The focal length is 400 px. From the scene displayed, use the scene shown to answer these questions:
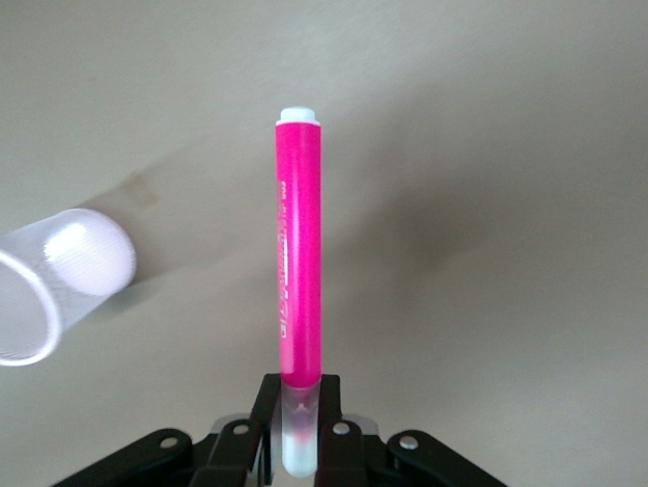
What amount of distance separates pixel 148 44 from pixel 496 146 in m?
0.255

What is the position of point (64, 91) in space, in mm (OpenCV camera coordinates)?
(-194, -113, 299)

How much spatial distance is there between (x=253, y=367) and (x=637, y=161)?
34.7 centimetres

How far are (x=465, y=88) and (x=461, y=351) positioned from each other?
0.701 ft

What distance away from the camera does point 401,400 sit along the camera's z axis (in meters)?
0.372

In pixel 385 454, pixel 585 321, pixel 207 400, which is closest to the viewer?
pixel 385 454

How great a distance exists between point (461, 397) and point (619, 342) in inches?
5.41

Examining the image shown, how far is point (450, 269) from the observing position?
1.051 ft

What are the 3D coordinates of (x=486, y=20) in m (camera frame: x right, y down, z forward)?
(0.104, -0.142, 0.255)

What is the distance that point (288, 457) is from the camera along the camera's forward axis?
15.0cm

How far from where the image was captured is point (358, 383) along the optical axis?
370mm

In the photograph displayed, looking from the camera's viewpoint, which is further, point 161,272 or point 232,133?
point 161,272

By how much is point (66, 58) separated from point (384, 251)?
0.274m

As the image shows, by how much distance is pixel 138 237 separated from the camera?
33.8 centimetres

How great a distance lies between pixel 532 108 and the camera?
27.1 centimetres

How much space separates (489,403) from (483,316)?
0.093 meters

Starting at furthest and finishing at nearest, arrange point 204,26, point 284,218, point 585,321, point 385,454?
1. point 585,321
2. point 204,26
3. point 284,218
4. point 385,454

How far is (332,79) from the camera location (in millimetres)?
277

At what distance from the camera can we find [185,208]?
324 millimetres

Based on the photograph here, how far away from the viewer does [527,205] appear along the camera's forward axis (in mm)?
295

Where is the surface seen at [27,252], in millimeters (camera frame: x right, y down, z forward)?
(-194, 6, 261)

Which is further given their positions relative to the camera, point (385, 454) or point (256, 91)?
point (256, 91)

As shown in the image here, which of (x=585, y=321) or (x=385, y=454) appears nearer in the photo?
(x=385, y=454)
